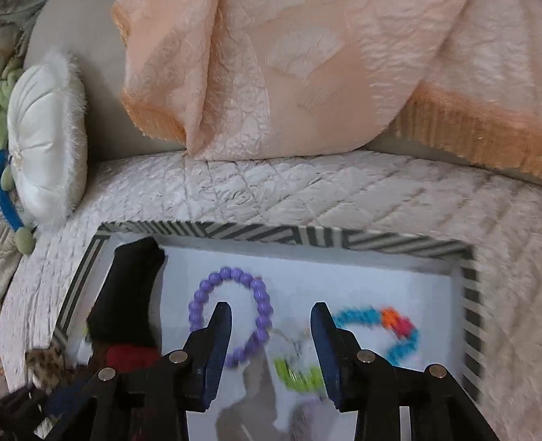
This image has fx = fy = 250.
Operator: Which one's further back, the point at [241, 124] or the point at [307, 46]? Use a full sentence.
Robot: In terms of distance to the camera, between the point at [241, 124] and the point at [307, 46] the larger belongs to the point at [241, 124].
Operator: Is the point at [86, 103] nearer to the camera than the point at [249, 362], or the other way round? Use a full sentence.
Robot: Of the point at [249, 362] and the point at [86, 103], the shallower in depth is the point at [249, 362].
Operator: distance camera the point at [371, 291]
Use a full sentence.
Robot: The picture puts the point at [371, 291] at a depth of 0.143 m.
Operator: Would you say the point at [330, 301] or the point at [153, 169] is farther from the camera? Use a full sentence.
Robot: Of the point at [330, 301] and the point at [153, 169], the one sitting further away is the point at [153, 169].
